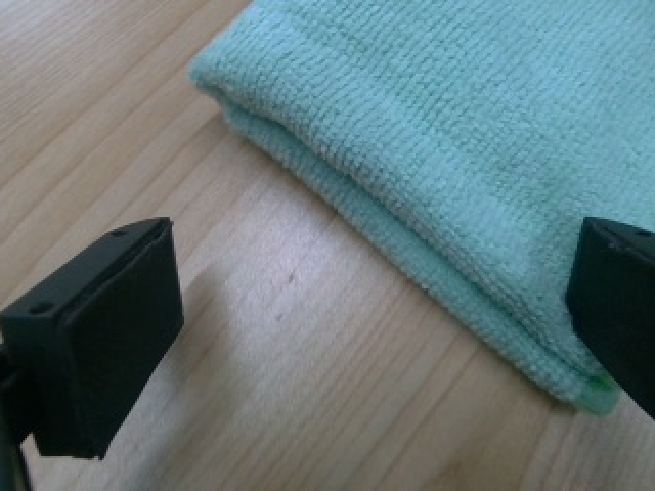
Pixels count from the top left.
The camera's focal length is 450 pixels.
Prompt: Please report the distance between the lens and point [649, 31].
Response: Approximately 4.1 inches.

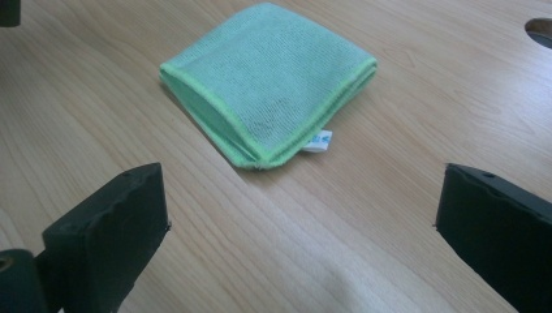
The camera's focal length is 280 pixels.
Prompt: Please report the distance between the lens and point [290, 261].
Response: Approximately 6.4 inches.

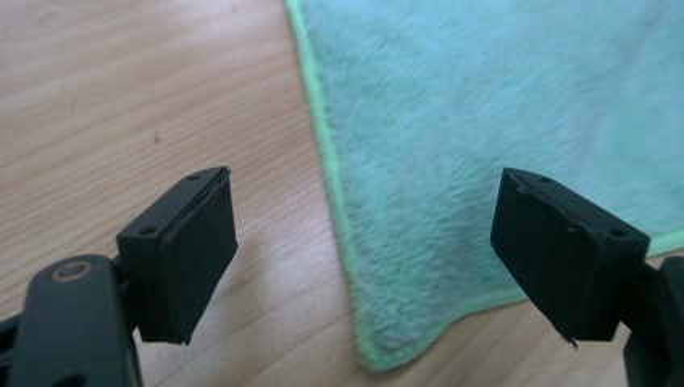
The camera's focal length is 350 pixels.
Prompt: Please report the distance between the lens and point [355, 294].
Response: Approximately 4.5 inches.

